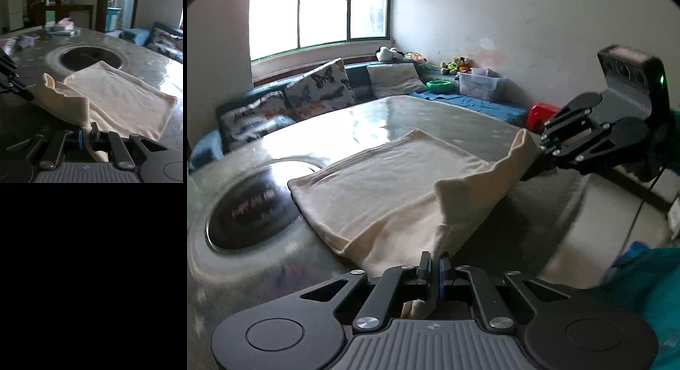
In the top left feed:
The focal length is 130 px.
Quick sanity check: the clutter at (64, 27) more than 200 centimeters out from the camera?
no
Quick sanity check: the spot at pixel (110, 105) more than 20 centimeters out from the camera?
yes
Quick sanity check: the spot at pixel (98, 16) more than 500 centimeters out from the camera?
no
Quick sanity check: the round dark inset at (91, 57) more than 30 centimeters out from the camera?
yes
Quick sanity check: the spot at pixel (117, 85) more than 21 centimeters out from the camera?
yes
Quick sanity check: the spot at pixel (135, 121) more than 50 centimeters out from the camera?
no
